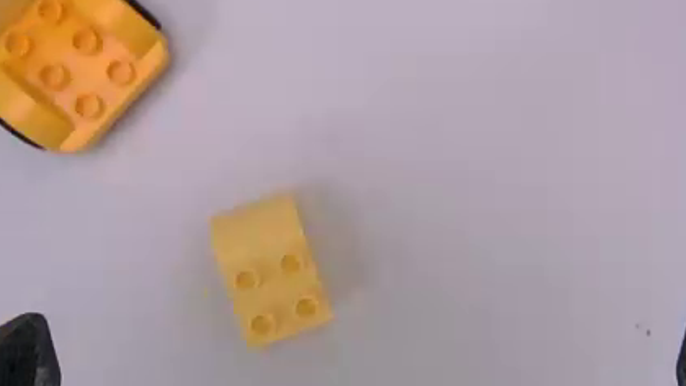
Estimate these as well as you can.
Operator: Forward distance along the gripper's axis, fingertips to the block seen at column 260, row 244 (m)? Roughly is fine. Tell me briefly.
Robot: 0.11 metres or so.
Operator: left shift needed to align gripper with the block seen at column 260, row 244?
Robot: Yes
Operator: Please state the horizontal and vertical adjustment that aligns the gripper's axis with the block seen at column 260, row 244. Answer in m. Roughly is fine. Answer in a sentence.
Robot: Shift 0.04 metres to the left and 0.07 metres down.
